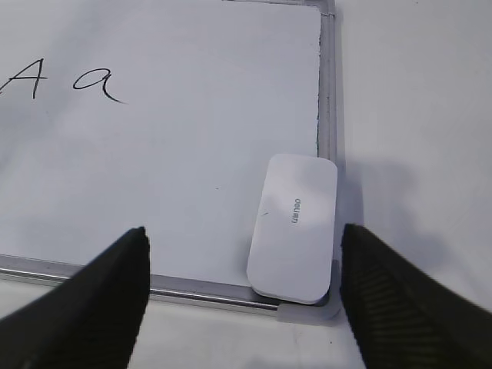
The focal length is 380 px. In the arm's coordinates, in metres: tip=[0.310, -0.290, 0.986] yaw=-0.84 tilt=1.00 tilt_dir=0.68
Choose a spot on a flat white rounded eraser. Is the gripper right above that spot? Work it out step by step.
Flat white rounded eraser: at (294, 227)
Where the gripper would land: (220, 344)
Offset right in the image ≈ 0.055 m
Offset up in the image ≈ 0.077 m
Image right, in the arm's axes = (cos(yaw), sin(yaw)) = (cos(-0.84), sin(-0.84)) = (0.667, -0.745)
Image up, in the arm's axes = (-sin(yaw), cos(yaw)) = (0.745, 0.667)
Move = offset right × image right + offset up × image up = 0.055 × (0.667, -0.745) + 0.077 × (0.745, 0.667) = (0.094, 0.010) m
Goal = tip + move = (0.310, -0.290) + (0.094, 0.010) = (0.404, -0.280) m
Distance to move = √(0.094² + 0.010²) = 0.095 m
Lined up (within 0.02 m)? 0.095 ≥ 0.02, so no
